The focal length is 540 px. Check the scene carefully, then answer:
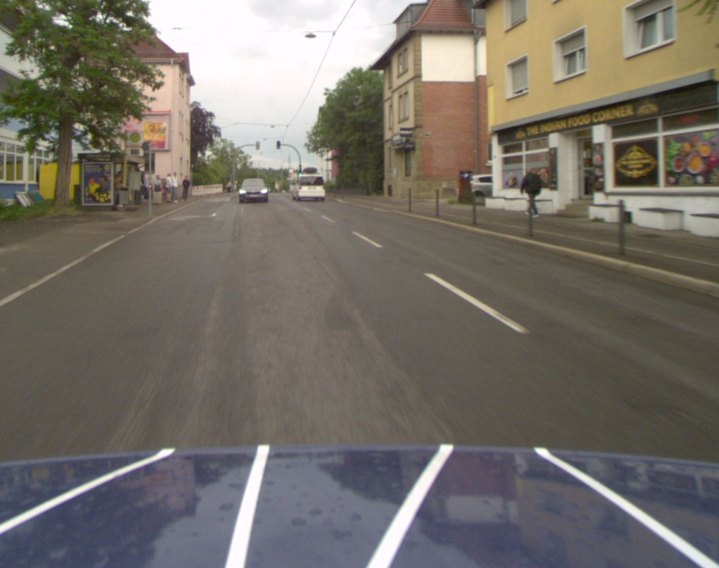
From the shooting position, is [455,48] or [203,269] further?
[455,48]

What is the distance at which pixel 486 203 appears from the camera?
95.3 ft

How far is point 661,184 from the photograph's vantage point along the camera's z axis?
15700 mm

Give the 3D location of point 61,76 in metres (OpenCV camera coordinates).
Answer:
(-10.14, -6.89, 16.10)

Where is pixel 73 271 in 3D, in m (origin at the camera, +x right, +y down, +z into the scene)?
(-5.09, -0.15, 9.03)

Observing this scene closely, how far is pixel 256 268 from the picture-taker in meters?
9.26

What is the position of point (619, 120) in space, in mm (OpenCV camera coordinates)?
(7313, -4762, 16465)

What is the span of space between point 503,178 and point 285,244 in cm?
1456

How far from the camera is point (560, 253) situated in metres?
11.0

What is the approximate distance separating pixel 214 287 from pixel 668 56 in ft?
43.3

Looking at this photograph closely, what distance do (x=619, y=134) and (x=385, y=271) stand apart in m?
11.3

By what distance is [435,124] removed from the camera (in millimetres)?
34417

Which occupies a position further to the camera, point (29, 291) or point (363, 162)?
point (363, 162)

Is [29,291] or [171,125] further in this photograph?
[171,125]

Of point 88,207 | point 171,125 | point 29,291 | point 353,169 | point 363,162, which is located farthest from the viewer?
point 353,169

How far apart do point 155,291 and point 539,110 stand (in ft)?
56.3

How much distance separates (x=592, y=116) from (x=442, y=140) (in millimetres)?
17437

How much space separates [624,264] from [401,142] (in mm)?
27758

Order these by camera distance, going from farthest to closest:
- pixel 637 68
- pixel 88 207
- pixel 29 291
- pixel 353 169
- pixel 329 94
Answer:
pixel 353 169, pixel 329 94, pixel 88 207, pixel 637 68, pixel 29 291

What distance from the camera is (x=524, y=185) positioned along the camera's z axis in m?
19.2

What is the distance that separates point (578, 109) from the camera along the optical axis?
17.8m

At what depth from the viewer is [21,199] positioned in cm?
2340

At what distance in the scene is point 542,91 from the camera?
20038 mm
